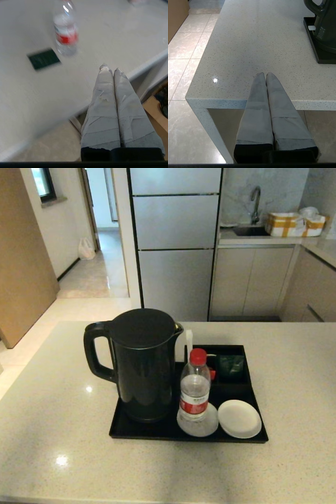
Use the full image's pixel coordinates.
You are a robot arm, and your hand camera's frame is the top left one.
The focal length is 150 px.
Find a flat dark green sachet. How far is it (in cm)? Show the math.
Location: (43, 58)
Opposite edges: (31, 63), (56, 55)
Size in the image = √((56 - 31)² + (63 - 55)²) = 26 px
Actual size ≈ 8.4 cm
Distance from the camera = focal length × actual size / size in the image = 150 × 8.4 / 26 = 48.5 cm
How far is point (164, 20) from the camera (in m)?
0.71
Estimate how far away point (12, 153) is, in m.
0.34
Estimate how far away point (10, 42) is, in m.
0.51
